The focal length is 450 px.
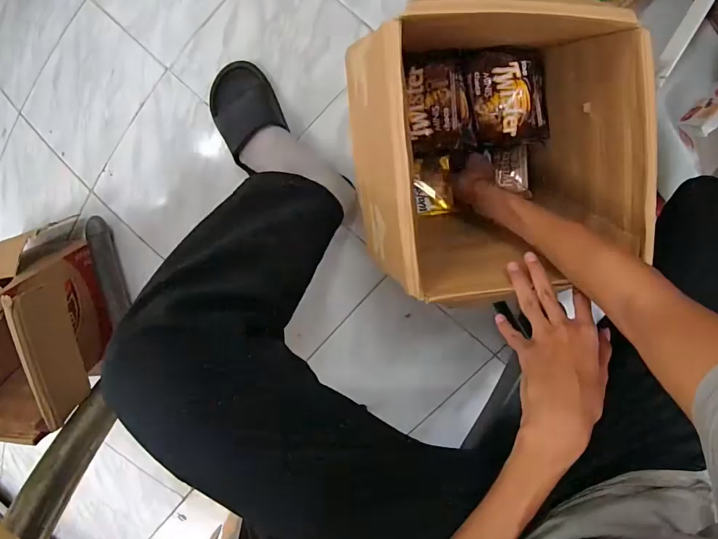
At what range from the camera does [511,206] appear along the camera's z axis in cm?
50.2

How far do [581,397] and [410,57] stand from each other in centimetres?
51.4

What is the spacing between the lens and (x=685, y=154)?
2.004 feet

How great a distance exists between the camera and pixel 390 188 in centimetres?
42.8

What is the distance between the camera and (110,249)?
0.809 metres

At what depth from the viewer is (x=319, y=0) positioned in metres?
0.710

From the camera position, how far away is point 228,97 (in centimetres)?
75.4

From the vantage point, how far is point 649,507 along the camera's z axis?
0.334 m

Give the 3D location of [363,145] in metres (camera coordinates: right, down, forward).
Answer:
(0.003, -0.134, 0.473)

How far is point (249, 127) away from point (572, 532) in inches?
30.22

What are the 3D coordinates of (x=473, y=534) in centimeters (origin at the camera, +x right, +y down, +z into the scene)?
(9.2, 23.2, 32.9)

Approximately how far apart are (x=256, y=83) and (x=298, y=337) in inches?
19.74

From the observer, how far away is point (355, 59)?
44.2cm

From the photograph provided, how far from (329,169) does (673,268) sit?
0.598 metres

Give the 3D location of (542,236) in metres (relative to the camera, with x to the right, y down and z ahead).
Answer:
(0.195, -0.036, 0.447)

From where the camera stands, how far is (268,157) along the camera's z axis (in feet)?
2.417
